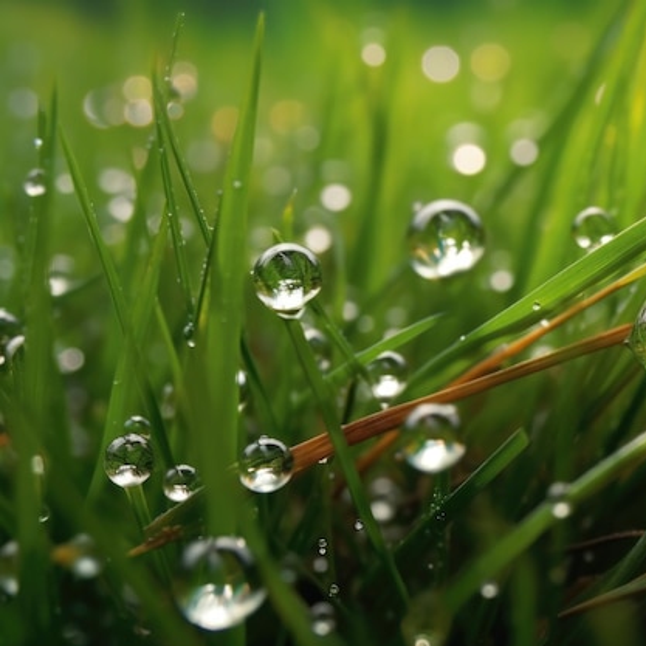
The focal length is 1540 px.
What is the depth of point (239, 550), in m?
0.058
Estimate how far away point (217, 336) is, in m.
0.062
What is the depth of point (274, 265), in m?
0.070
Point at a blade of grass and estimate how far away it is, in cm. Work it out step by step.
Position in the image: (226, 323)
Opposite edges: (208, 527), (259, 20)
Size in pixels = √((259 − 208)² + (527 − 20)²) = 510 px
Actual size ≈ 2.0 cm
Depth = focal length × actual size ÷ size in pixels = 1540 × 2.0 ÷ 510 = 6.0 cm
